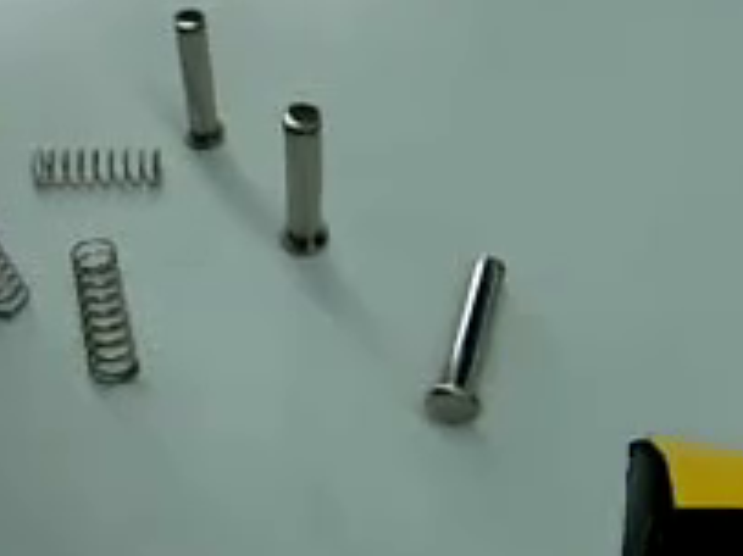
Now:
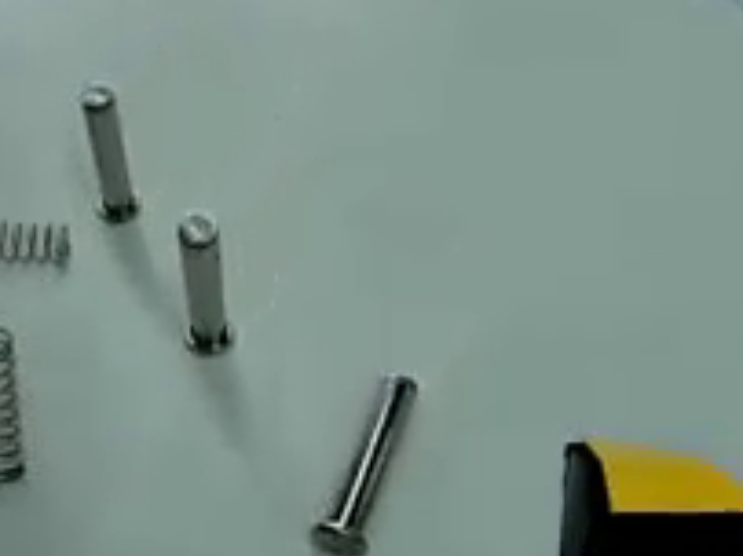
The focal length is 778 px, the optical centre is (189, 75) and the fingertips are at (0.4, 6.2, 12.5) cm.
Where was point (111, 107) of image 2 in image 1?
[201, 30]
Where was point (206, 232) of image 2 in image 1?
[308, 121]
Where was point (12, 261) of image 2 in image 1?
[108, 185]
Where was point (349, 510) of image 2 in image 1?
[457, 372]
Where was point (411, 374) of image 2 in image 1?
[497, 256]
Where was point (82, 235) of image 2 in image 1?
[172, 159]
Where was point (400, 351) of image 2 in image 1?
[482, 246]
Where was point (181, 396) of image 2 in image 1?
[281, 293]
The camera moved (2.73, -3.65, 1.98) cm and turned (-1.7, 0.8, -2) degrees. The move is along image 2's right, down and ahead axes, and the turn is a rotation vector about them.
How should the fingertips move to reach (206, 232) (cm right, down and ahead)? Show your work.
Match in image 1: (308, 121)
Lens distortion: small
Corrected for the turn = (308, 121) rotated by (1.7, -0.8, 2) degrees = (295, 102)
Disparity in y = 102 - 232 = -130 px
Pixels from centre = 102 - 75 = 27 px
Depth = (focal length * move down - pixels from centre * move ahead) / disparity = (778 * (-3.65) - 27 * 1.98) / (-130) = (-2839.7 - 53.46) / (-130) = -2893.16 / (-130) = 22.3 cm
Right of the camera = (x - centre x) * depth / focal length = (206 - 189) * 22.3 / 778 = 0.5 cm
Down from the camera = (y - centre y) * depth / focal length = (232 - 75) * 22.3 / 778 = 4.5 cm
From the fingertips = (right, down, depth) - fingertips = (0.5, 4.5, 22.3) - (0.4, 6.2, 12.5) = (0.1, -1.7, 9.8) cm
Would closing now pinch that exact spot? no
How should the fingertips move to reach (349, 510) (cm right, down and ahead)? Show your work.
Match in image 1: (457, 372)
Lens distortion: too large to triangulate
Depth: about 19.0 cm
Right of the camera: about 4.5 cm
Down from the camera: about 12.2 cm
From the fingertips = (right, down, depth) - fingertips = (4.5, 12.2, 19.0) - (0.4, 6.2, 12.5) = (4.1, 6.0, 6.5) cm
Would closing now pinch that exact spot? no
